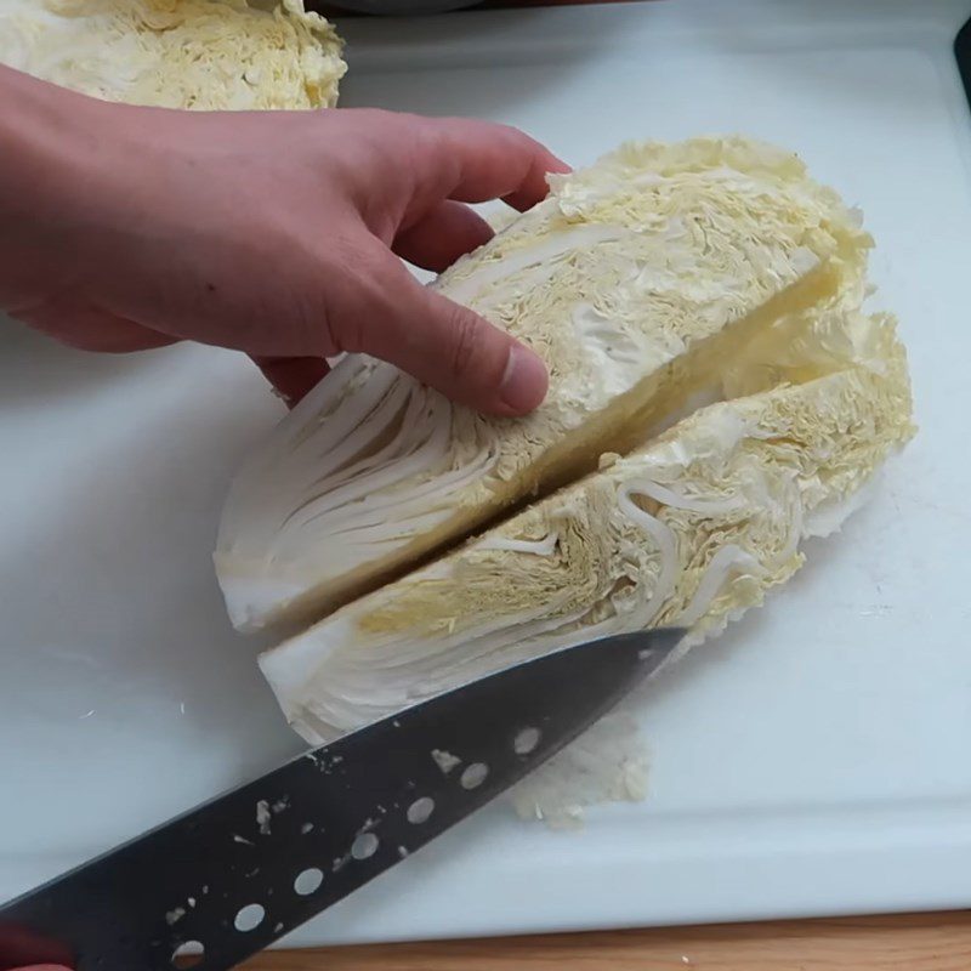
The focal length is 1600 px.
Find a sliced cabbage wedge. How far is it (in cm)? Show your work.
Location: (630, 534)
Edge pixels: (290, 719), (907, 379)
Size in pixels = sqrt((907 - 290)^2 + (719 - 379)^2) = 704 px
True size ≈ 21.5 cm
Distance = focal length * true size / size in pixels = 1600 * 21.5 / 704 = 48.9 cm
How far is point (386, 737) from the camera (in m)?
0.468
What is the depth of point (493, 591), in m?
0.480
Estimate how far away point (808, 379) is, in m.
0.522
